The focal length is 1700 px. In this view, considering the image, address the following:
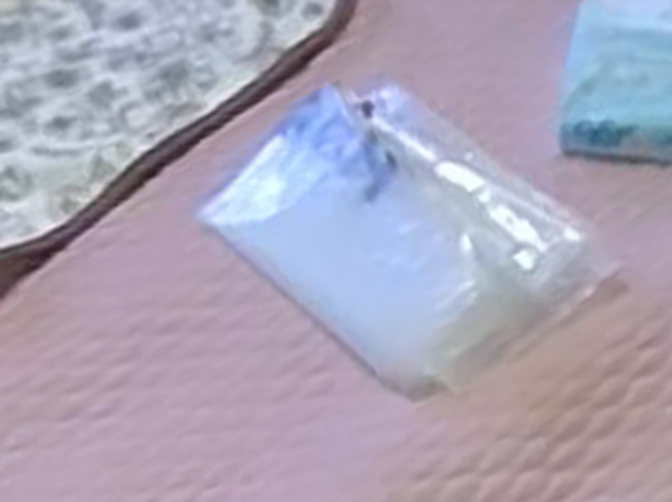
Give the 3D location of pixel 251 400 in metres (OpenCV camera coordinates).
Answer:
(-0.038, 0.068, 0.775)

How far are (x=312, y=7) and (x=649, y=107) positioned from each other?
0.22m

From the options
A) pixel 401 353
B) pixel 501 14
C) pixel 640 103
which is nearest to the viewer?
pixel 401 353

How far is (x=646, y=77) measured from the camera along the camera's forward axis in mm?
869

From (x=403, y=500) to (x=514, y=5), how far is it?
0.37 metres

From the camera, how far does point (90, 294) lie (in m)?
0.84

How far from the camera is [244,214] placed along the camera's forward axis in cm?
84.3

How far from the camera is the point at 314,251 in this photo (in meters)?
0.81

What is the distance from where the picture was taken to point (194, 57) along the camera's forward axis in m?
0.95

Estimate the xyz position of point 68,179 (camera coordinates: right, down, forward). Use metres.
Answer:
(-0.134, -0.035, 0.882)

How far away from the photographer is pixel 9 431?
778 millimetres

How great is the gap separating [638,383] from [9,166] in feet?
1.14

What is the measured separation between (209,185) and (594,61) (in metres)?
0.21

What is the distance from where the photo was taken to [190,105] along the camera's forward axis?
0.93 m

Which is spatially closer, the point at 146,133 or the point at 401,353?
the point at 401,353

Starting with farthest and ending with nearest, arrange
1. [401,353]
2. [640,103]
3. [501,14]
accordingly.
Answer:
[501,14] > [640,103] > [401,353]

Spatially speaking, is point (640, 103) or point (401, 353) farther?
point (640, 103)

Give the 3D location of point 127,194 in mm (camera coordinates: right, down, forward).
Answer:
(-104, -28, 875)

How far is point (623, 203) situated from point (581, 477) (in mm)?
187

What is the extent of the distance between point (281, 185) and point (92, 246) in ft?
0.33

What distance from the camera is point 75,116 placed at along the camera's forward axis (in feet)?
3.03

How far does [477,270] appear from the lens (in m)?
0.75
